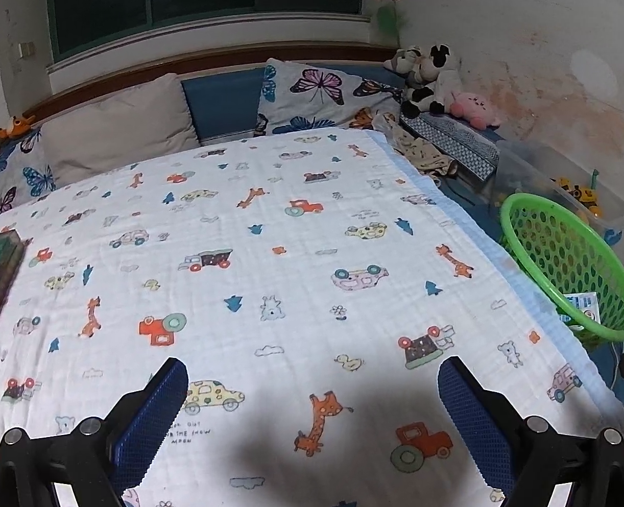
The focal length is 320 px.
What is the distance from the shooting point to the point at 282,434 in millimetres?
182

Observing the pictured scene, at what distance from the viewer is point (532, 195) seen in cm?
40.4

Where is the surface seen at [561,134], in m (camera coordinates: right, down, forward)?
(0.863, -0.431, 0.776)

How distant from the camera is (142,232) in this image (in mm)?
346

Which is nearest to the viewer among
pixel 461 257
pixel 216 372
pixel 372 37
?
pixel 216 372

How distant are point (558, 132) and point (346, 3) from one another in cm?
164.3

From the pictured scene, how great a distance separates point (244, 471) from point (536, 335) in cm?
27.2

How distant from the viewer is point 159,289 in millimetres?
277

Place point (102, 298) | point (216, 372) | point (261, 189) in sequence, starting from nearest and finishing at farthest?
point (216, 372) → point (102, 298) → point (261, 189)

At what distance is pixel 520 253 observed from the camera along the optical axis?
11.47 inches

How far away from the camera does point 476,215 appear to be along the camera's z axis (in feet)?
3.008

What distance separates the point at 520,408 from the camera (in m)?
0.184

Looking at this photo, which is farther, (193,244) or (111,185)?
(111,185)

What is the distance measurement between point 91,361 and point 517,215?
1.852ft

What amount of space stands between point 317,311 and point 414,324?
83 millimetres

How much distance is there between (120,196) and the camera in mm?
418

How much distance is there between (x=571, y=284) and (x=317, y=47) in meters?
1.514

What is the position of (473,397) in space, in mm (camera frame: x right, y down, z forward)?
(48, 42, 78)

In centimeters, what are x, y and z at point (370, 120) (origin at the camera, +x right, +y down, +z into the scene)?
(23.0, -52.4, 114.7)

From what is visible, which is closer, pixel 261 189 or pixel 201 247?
pixel 201 247

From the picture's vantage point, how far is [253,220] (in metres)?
0.360

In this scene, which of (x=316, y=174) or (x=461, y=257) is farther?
(x=316, y=174)

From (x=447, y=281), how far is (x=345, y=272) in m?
0.102
